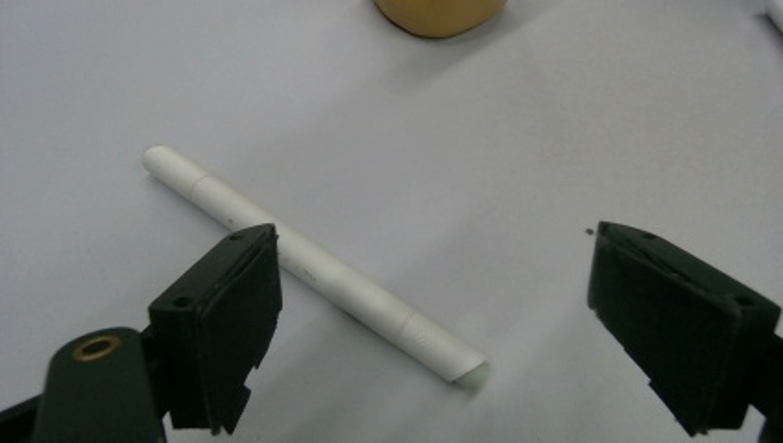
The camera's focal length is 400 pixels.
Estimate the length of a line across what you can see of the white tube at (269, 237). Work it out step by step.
Real size ≈ 14.5 cm
Opposite edges: (144, 153), (482, 379)
Size in pixels = sqrt((482 - 144)^2 + (379 - 153)^2) = 407 px
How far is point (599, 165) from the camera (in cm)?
18.1
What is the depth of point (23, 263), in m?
0.136
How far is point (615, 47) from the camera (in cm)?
22.9
